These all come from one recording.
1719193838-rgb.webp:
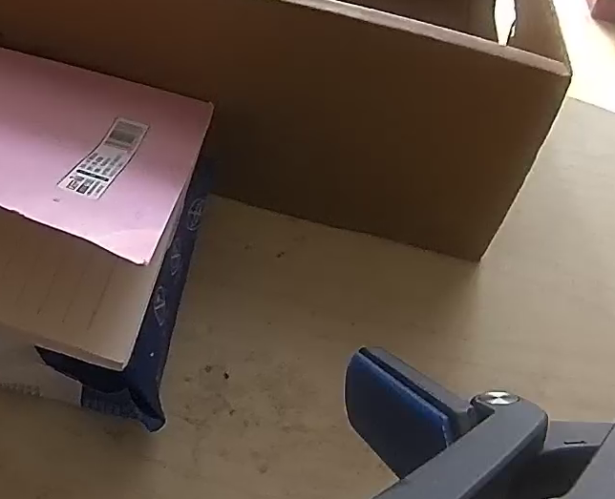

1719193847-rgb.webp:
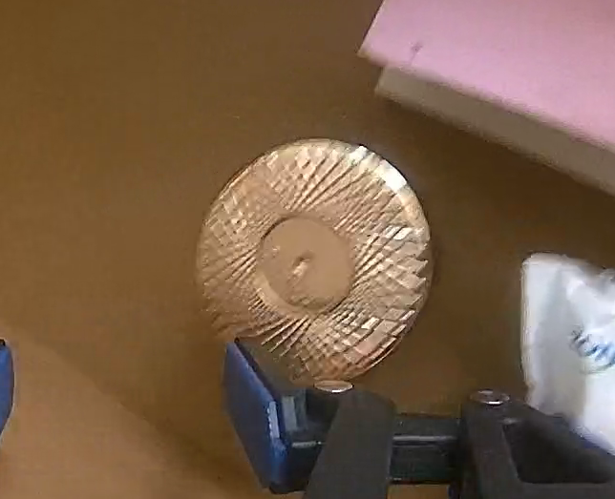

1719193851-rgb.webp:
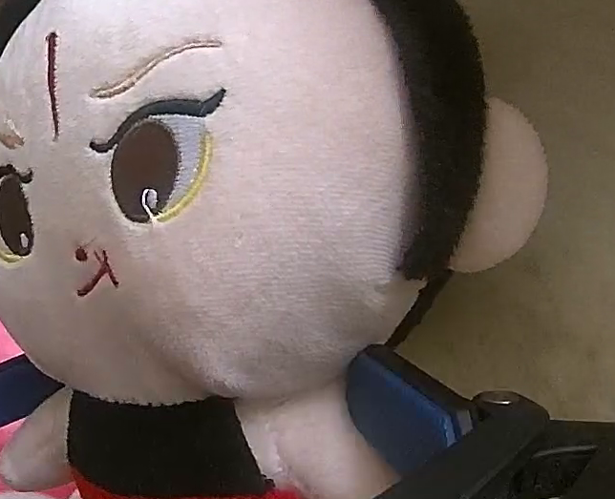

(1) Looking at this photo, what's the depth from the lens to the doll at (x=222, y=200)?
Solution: Approx. 0.122 m
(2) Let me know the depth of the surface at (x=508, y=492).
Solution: Approx. 0.084 m
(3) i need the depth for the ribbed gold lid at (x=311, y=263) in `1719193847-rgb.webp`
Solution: Approx. 0.167 m
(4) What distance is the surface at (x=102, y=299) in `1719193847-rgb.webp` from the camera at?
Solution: Approx. 0.226 m
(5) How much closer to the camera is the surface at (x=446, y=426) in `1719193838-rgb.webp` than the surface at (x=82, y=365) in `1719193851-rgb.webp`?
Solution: 0.044 m
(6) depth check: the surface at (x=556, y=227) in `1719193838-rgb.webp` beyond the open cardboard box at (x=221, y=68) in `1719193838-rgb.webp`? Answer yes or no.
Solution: Yes
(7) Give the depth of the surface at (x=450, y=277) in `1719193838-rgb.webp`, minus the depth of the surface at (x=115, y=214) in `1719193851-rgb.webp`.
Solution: 0.211 m
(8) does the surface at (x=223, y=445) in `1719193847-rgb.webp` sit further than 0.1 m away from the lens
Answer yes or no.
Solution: Yes
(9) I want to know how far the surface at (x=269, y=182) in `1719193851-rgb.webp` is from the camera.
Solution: Approx. 0.122 m
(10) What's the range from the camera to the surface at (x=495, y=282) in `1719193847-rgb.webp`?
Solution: Approx. 0.188 m
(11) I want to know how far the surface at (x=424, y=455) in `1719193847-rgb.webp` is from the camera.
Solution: Approx. 0.097 m
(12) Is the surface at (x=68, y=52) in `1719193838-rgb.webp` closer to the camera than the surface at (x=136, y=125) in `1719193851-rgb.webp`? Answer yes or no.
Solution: No
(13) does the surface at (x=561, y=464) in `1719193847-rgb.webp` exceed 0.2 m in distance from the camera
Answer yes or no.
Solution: No
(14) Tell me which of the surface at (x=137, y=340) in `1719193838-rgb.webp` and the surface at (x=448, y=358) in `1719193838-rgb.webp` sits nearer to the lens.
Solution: The surface at (x=137, y=340) in `1719193838-rgb.webp`
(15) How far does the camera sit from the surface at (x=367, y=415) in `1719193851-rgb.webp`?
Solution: Approx. 0.140 m
